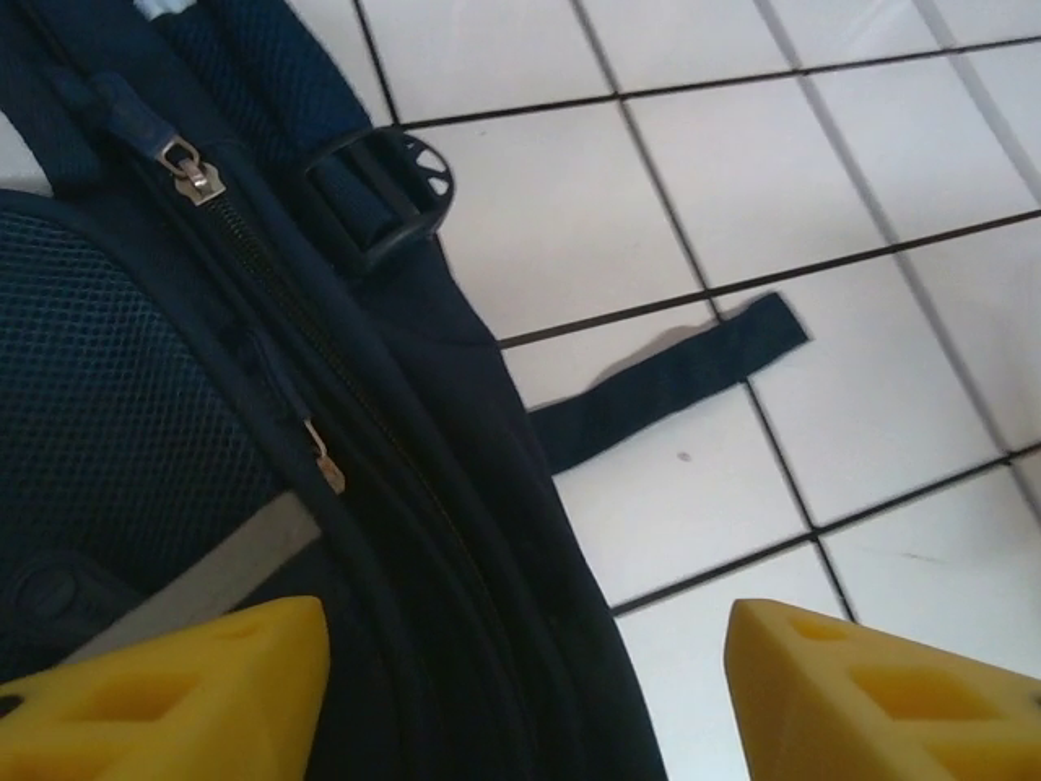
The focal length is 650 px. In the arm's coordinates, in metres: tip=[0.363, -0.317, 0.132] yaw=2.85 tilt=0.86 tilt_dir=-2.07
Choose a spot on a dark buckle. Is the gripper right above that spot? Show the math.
Dark buckle: at (383, 204)
Spot straight below the gripper: (491, 632)
Offset right in the picture ≈ -0.027 m
Offset up in the picture ≈ 0.098 m
Picture right, in the arm's axes = (cos(yaw), sin(yaw)) = (cos(2.85), sin(2.85)) = (-0.958, 0.287)
Picture up, in the arm's axes = (-sin(yaw), cos(yaw)) = (-0.287, -0.958)
Move = offset right × picture right + offset up × picture up = -0.027 × (-0.958, 0.287) + 0.098 × (-0.287, -0.958) = (-0.002, -0.102) m
Target = tip + move = (0.363, -0.317) + (-0.002, -0.102) = (0.361, -0.419) m
Length of the move = √((-0.002)² + (-0.102)²) = 0.102 m
Lined up (within 0.02 m)? 0.102 ≥ 0.02, so no
